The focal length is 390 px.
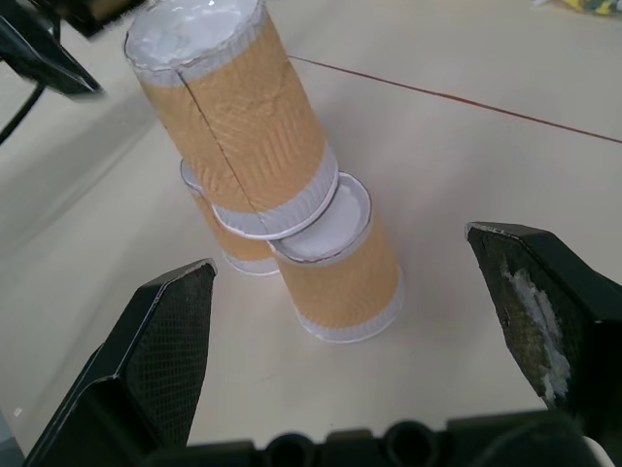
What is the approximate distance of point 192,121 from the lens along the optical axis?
0.13 metres

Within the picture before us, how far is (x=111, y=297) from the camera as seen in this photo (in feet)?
0.88

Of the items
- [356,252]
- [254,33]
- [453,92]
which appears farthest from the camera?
[453,92]

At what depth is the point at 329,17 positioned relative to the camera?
1.392 ft

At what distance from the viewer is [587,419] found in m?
0.06

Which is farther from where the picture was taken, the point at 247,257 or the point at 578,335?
the point at 247,257

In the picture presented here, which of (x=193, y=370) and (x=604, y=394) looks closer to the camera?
(x=604, y=394)

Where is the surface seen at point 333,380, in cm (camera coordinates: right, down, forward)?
(1.5, 8.1, 20.9)

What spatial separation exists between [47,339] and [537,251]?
0.30 metres

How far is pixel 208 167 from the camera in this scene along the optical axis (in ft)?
0.48

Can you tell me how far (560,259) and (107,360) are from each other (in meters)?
0.08

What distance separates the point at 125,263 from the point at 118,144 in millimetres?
143

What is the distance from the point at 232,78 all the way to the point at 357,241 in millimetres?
87

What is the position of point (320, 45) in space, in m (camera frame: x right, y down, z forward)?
(0.015, -0.195, 0.396)

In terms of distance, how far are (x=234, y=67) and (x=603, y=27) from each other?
0.38 meters

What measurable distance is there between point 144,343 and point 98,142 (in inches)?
14.54

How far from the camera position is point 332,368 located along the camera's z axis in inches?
8.38

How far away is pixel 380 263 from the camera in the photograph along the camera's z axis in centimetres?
19.5

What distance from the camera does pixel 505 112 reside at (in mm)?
305

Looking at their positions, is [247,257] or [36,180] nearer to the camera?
[247,257]

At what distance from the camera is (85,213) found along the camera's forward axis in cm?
32.2

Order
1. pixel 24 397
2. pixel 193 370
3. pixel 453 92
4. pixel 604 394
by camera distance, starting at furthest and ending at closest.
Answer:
1. pixel 453 92
2. pixel 24 397
3. pixel 193 370
4. pixel 604 394

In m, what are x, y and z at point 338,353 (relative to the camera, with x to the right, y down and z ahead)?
(0.018, 0.068, 0.217)
